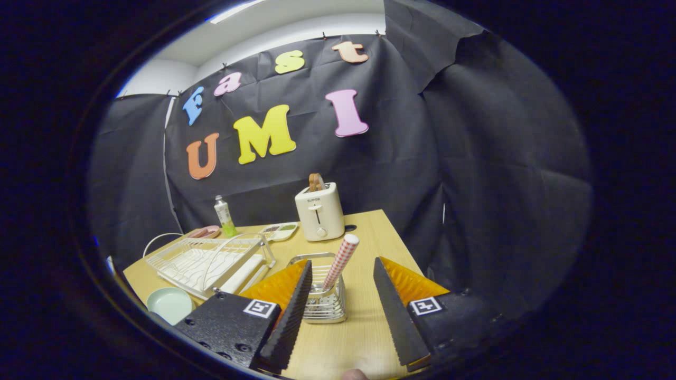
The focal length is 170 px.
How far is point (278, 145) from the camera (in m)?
0.763
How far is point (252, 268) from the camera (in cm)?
31.8
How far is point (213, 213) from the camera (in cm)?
77.6
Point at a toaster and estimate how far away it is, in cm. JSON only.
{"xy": [320, 212], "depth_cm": 46.6}
